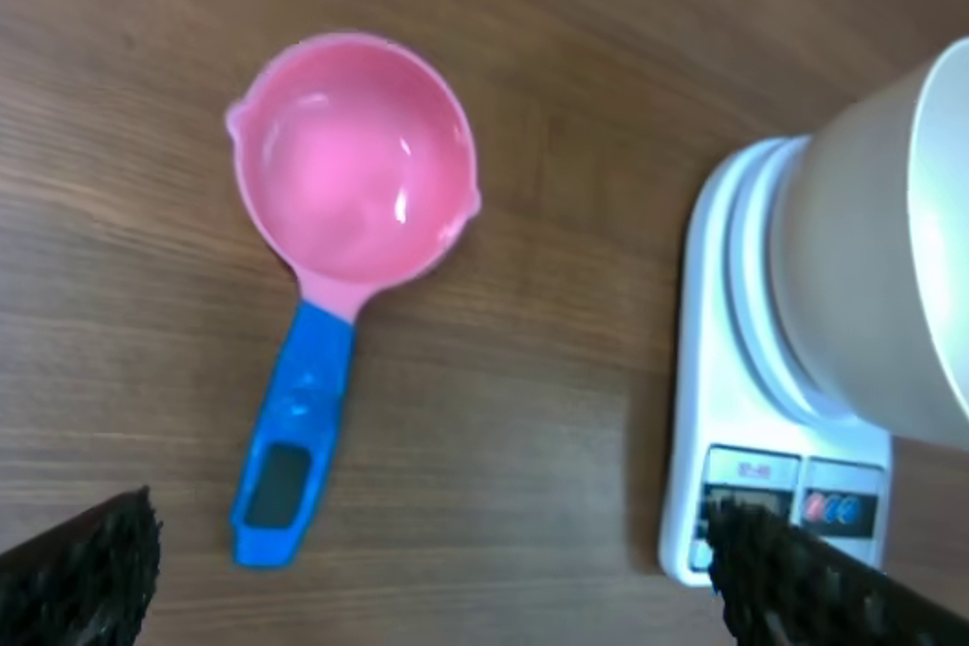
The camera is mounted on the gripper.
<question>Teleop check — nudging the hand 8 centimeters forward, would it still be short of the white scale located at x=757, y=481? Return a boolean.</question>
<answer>True</answer>
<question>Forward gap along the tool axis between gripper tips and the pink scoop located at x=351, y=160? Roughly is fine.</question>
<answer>14 centimeters.</answer>
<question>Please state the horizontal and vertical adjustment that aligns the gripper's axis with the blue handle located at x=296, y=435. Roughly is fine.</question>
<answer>Left by 4 centimeters, then down by 4 centimeters.</answer>
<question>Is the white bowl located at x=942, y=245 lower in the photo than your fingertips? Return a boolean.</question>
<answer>False.</answer>
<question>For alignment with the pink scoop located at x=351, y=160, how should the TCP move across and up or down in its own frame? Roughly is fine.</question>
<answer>Left by 3 centimeters, then up by 3 centimeters.</answer>
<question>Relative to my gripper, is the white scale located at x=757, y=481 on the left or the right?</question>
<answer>Right.</answer>
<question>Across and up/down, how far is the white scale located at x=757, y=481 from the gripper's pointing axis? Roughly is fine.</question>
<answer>Right by 14 centimeters, then down by 11 centimeters.</answer>
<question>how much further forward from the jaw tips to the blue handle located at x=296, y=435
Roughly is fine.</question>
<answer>7 centimeters.</answer>
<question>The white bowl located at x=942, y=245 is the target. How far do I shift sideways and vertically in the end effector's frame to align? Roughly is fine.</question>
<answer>Right by 25 centimeters, then down by 3 centimeters.</answer>
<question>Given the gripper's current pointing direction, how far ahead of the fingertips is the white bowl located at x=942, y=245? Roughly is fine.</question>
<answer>22 centimeters.</answer>
